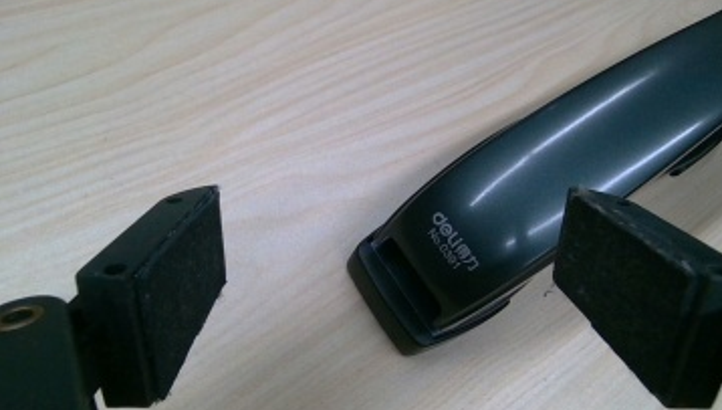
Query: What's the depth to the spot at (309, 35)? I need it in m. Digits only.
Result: 0.233
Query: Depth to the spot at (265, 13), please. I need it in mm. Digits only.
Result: 235
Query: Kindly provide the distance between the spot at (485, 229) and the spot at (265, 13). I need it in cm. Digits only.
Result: 17.3
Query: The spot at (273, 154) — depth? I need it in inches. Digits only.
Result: 7.7
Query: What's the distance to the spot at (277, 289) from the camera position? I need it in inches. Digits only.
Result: 6.6
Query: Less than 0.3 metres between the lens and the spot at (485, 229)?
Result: Yes
